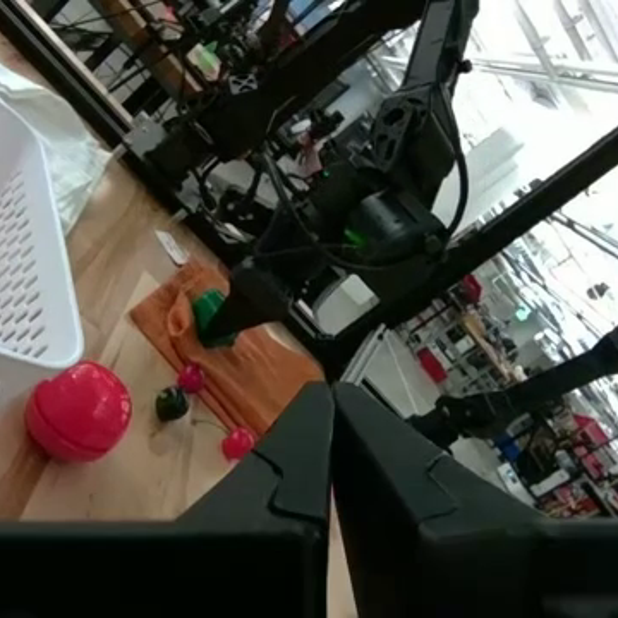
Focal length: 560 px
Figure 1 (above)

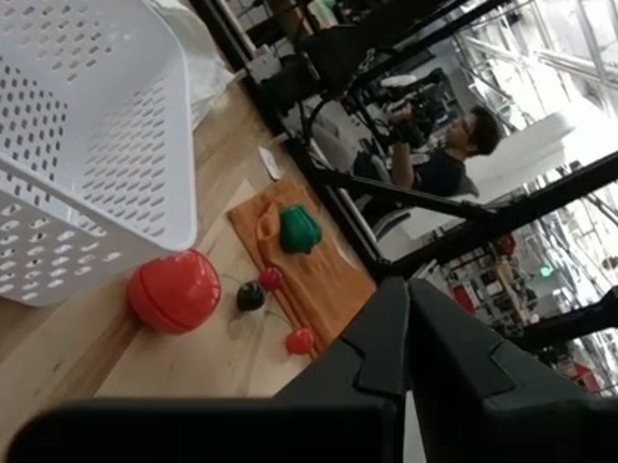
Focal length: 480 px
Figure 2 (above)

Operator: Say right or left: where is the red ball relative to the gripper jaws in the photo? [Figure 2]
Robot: Left.
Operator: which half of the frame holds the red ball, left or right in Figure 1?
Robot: Left.
